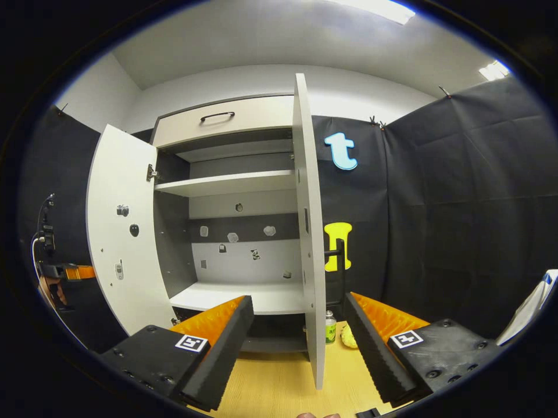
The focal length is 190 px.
### Calculate the distance from the spot at pixel (x=190, y=150) to the spot at pixel (x=377, y=234). Measure in m.
1.069 meters.

### Could you check if the spot at pixel (x=244, y=146) is closer to the camera than 0.4 meters?
No.

### The spot at pixel (x=240, y=244) and the spot at pixel (x=377, y=234): how much farther off is the second one in m?
0.221 meters.

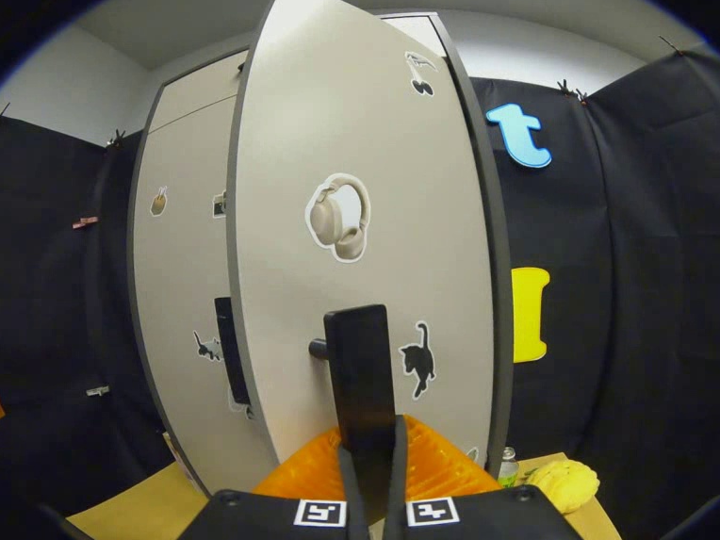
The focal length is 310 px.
### Calculate the distance from the spot at pixel (x=616, y=347) to the spot at pixel (x=561, y=334). Measure in m.
0.219 meters.

### Could you check if the spot at pixel (x=603, y=165) is closer to the camera than 0.21 meters?
No.

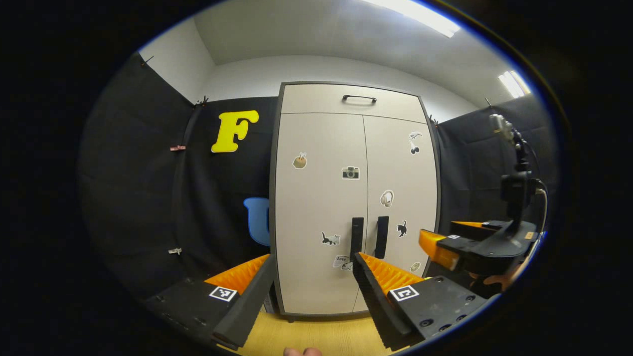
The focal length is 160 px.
### Calculate the distance from the spot at pixel (x=325, y=195) to the spot at pixel (x=200, y=86). Measure in m.
1.350 meters.

### Could you check if the spot at pixel (x=330, y=151) is closer to the camera than 0.8 meters?
Yes.

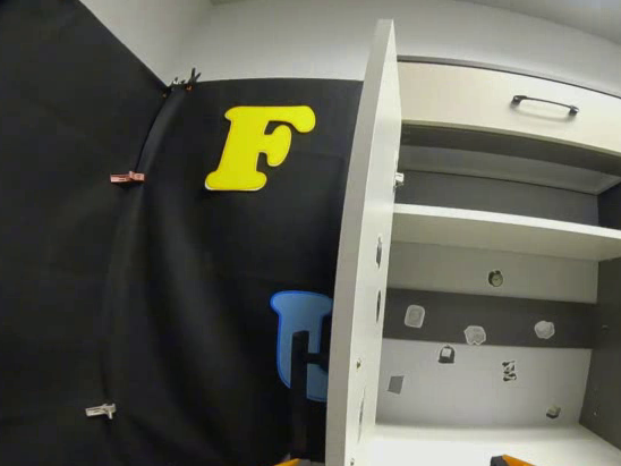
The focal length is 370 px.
### Calculate the distance from the spot at pixel (x=485, y=437) to the spot at pixel (x=500, y=91). Measure in m.
0.702 meters.

### Could you check if the spot at pixel (x=485, y=437) is closer to the camera than 0.28 meters?
No.

